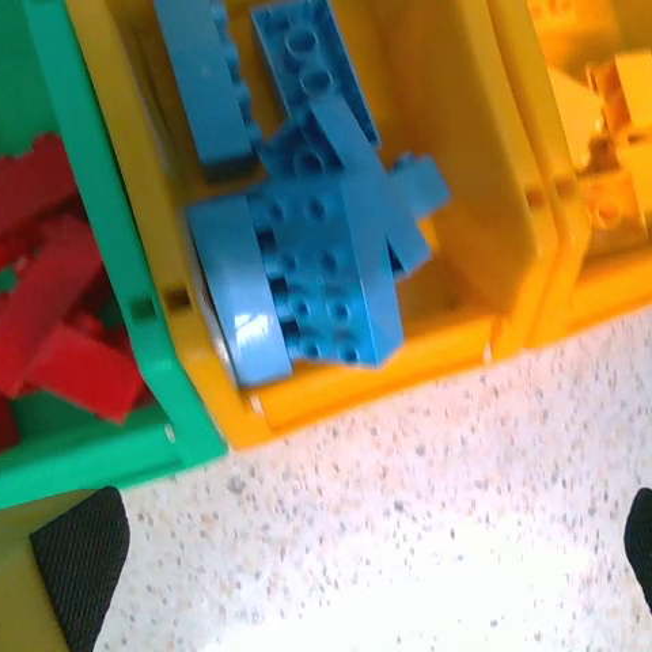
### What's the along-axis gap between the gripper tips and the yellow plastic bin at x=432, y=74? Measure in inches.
5.9in along the approach axis.

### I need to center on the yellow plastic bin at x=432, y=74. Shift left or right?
Looks like right.

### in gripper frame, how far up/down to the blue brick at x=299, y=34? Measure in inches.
It's 3.2in up in the gripper's frame.

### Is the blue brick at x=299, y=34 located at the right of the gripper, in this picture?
No.

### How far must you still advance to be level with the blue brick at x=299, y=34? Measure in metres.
That'd be 0.164m.

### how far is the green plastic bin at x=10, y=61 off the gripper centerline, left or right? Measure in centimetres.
14.2cm to the left.

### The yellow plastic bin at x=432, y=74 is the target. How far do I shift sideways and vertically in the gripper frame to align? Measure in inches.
It's 0.7in to the right and 2.6in up.

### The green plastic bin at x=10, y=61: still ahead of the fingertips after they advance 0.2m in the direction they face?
No.

